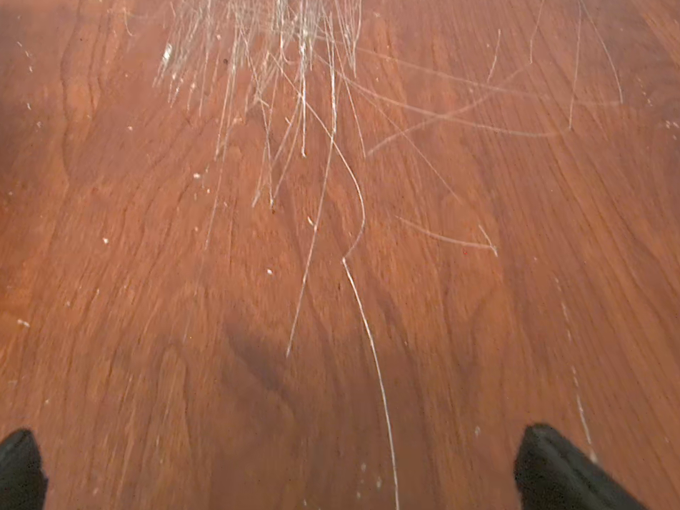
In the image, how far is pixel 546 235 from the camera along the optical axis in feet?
0.75

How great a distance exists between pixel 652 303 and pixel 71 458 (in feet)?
0.75

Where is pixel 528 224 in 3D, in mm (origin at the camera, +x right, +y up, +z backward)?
(83, 15, -231)

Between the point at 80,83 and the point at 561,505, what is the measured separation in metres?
0.25

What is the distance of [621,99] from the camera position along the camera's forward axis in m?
0.28

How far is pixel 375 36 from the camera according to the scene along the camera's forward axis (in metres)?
0.28

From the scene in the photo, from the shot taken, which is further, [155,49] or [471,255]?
[155,49]

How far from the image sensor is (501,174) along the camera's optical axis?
243 millimetres

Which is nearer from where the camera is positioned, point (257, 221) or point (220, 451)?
point (220, 451)

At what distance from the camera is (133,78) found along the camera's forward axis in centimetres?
23.3

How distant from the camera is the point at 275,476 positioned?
0.540 feet

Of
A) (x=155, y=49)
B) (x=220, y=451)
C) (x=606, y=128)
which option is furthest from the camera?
(x=606, y=128)

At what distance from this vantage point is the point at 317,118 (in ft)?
0.79

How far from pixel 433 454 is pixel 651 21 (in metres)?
0.31

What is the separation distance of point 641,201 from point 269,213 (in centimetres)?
17.9

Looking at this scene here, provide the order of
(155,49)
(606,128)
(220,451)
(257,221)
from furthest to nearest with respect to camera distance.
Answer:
(606,128) → (155,49) → (257,221) → (220,451)

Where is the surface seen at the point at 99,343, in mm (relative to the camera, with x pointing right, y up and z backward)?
(-88, -29, -171)

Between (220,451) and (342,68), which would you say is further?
(342,68)

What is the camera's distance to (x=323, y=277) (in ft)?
0.66

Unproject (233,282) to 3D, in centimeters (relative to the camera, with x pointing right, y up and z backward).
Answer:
(-4.4, -0.9, -19.1)

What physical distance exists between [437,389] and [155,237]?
4.81 inches

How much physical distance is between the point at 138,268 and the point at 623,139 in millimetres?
252

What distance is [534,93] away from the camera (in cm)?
27.6
